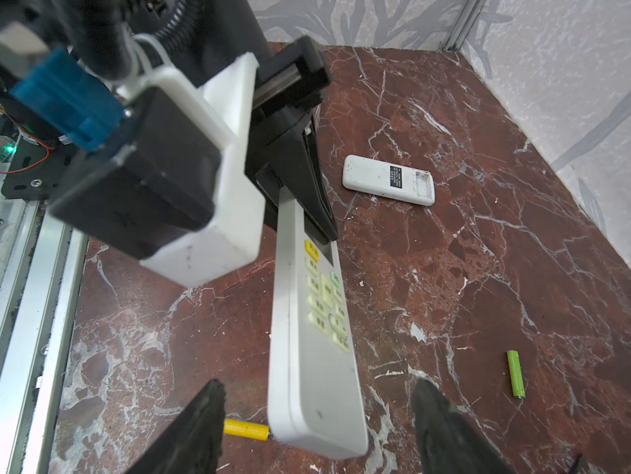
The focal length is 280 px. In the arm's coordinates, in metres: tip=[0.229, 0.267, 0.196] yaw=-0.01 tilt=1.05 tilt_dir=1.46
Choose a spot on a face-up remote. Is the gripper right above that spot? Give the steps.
Face-up remote: pixel (316, 407)
Going straight down, the gripper lands at: (312, 392)
Offset right in the image ≈ 0.002 m
Offset up in the image ≈ -0.004 m
Image right, in the arm's axes = (cos(yaw), sin(yaw)) = (cos(-0.01), sin(-0.01)) = (1.000, -0.010)
Image up, in the arm's axes = (-sin(yaw), cos(yaw)) = (0.010, 1.000)
Move = offset right × image right + offset up × image up = 0.002 × (1.000, -0.010) + (-0.004) × (0.010, 1.000) = (0.002, -0.004) m
New position = tip + move = (0.229, 0.267) + (0.002, -0.004) = (0.231, 0.263) m
Length of the move = √(0.002² + (-0.004)²) = 0.004 m
Lined up (within 0.02 m)? 0.004 < 0.02, so yes
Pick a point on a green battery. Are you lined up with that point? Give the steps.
Green battery: pixel (515, 372)
Going straight down, the gripper lands at: (312, 392)
Offset right in the image ≈ 0.250 m
Offset up in the image ≈ 0.031 m
Image right, in the arm's axes = (cos(yaw), sin(yaw)) = (cos(-0.01), sin(-0.01)) = (1.000, -0.010)
Image up, in the arm's axes = (-sin(yaw), cos(yaw)) = (0.010, 1.000)
Move = offset right × image right + offset up × image up = 0.250 × (1.000, -0.010) + 0.031 × (0.010, 1.000) = (0.250, 0.029) m
New position = tip + move = (0.229, 0.267) + (0.250, 0.029) = (0.479, 0.296) m
Length of the move = √(0.250² + 0.029²) = 0.252 m
Lined up (within 0.02 m)? 0.252 ≥ 0.02, so no
